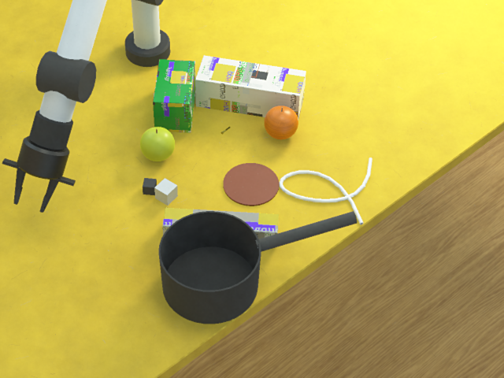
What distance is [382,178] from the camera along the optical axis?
6.879 feet

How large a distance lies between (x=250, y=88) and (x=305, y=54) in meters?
0.226

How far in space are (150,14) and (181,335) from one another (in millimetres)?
686

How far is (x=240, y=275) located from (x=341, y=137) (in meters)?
0.389

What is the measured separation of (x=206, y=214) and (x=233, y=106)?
348 mm

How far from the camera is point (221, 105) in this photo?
219.4 centimetres

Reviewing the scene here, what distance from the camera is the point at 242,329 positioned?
2925mm

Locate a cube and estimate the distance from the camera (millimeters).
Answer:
(166, 191), 2025 millimeters

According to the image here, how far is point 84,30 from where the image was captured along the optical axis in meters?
1.848

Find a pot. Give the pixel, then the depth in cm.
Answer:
(221,262), 195.3 cm

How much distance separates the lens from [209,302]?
182.3 cm

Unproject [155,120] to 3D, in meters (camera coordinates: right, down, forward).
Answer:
(-0.185, -0.130, 2.143)

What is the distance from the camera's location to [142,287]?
1.918 metres

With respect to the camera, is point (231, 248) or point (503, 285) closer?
point (231, 248)

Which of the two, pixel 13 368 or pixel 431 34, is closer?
pixel 13 368

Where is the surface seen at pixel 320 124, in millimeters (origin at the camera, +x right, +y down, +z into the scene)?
(135, -127, 2188)

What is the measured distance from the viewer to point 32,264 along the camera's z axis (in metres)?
1.946

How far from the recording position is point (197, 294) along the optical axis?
180.8cm
